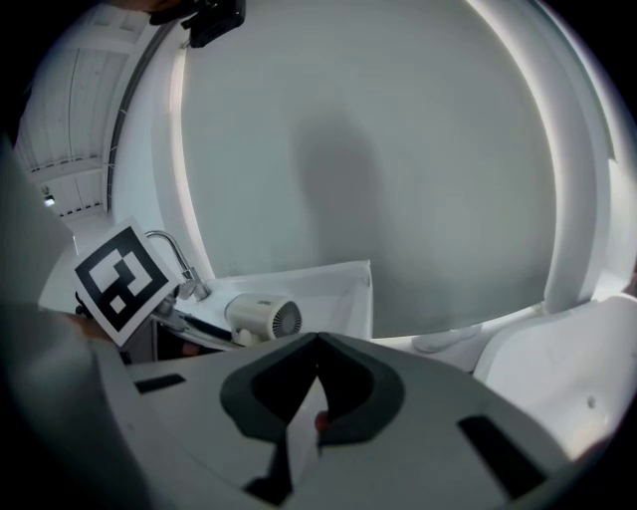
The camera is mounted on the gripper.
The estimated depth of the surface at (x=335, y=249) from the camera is 17.3 inches.
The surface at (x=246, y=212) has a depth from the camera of 19.2 inches.
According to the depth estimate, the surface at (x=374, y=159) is 12.9 inches from the camera.
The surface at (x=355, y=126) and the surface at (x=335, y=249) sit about 13.5 inches from each other.
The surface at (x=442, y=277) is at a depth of 14.7 inches.
